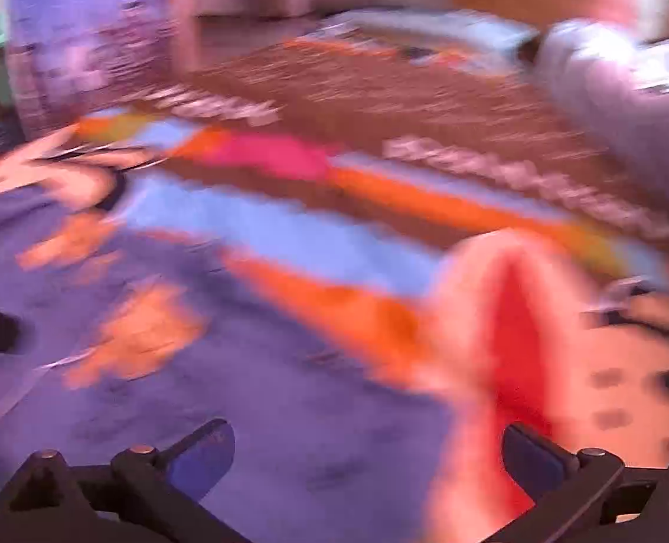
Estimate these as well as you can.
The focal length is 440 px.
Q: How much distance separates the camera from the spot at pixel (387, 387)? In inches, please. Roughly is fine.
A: 9 in
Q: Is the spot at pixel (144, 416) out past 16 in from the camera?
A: no
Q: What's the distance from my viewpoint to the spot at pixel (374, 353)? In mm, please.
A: 251 mm
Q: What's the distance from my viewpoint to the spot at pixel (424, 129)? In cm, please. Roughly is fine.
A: 61 cm
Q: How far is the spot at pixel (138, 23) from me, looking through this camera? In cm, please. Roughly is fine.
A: 98 cm
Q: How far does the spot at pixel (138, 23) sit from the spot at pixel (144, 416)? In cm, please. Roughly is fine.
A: 119 cm
